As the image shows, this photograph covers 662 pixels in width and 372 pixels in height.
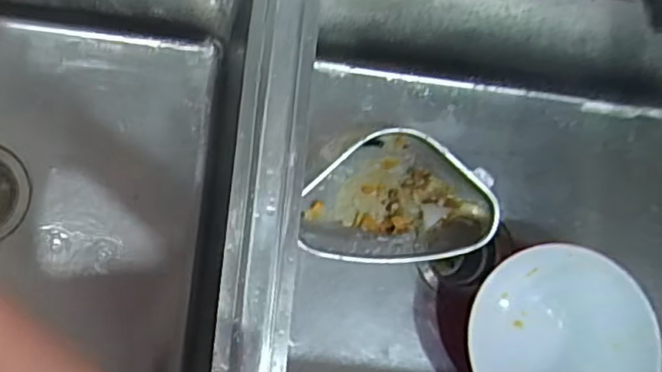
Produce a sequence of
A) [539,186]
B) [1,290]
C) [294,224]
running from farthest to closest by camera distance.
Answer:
[539,186] → [1,290] → [294,224]

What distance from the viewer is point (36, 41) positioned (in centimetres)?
63.5

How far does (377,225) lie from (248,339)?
315 millimetres

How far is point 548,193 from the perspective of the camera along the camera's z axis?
31.09 inches

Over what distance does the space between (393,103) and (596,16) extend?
0.731ft

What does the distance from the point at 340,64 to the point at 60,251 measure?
1.246ft

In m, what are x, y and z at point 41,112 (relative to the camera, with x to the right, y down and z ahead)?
(-0.322, -0.081, 0.634)

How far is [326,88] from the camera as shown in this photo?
708 millimetres

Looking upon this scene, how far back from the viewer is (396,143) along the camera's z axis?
2.357ft

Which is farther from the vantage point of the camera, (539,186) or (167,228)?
(539,186)

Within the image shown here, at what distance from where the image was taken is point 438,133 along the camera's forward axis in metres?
0.752

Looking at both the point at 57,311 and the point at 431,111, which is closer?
the point at 57,311

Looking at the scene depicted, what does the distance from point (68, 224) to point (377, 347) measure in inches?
14.28

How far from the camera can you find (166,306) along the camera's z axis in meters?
0.635

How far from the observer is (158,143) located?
2.160 feet

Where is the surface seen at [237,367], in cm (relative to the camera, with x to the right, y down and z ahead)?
(-6.6, 12.4, 42.9)

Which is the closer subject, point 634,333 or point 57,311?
point 57,311

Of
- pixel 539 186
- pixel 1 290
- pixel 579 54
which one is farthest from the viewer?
pixel 539 186

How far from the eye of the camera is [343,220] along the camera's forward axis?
0.712m

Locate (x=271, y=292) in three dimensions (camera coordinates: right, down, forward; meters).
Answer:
(-0.044, 0.074, 0.440)

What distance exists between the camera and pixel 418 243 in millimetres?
732

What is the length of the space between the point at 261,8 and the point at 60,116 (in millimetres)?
318

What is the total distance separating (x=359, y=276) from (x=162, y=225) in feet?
0.746
